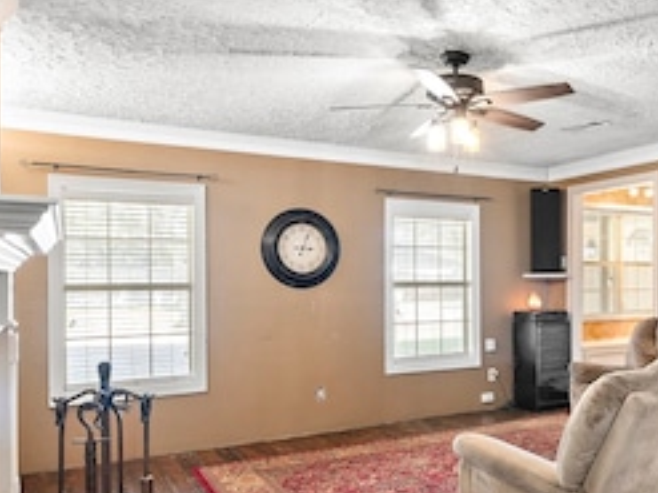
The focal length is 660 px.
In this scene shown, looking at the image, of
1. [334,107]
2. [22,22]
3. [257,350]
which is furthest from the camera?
[257,350]

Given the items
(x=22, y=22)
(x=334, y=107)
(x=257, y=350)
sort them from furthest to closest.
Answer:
(x=257, y=350), (x=334, y=107), (x=22, y=22)

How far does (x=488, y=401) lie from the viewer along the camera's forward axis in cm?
625

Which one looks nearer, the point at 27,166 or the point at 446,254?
the point at 27,166

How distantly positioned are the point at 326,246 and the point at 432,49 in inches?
108

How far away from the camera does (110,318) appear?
5279 mm

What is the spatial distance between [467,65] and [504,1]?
0.75 metres

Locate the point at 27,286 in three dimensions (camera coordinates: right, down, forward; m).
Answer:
(-1.92, 0.31, 5.08)

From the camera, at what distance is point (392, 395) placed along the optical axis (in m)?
5.92

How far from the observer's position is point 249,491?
4166 mm

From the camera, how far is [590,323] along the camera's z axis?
20.9 ft

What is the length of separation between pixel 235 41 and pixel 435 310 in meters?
3.49

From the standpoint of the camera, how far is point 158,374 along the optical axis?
5.32 metres

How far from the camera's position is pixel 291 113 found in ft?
15.5

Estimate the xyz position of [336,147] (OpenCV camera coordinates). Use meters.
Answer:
(0.16, -0.81, 5.74)

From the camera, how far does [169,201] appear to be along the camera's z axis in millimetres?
5405

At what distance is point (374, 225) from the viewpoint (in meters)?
5.93

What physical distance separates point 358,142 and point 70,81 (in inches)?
83.5

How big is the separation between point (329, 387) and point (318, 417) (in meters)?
0.26

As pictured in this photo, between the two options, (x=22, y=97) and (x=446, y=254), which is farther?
(x=446, y=254)

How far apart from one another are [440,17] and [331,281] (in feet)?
10.5

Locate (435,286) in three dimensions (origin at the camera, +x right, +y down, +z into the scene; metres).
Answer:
(1.08, 0.39, 6.16)
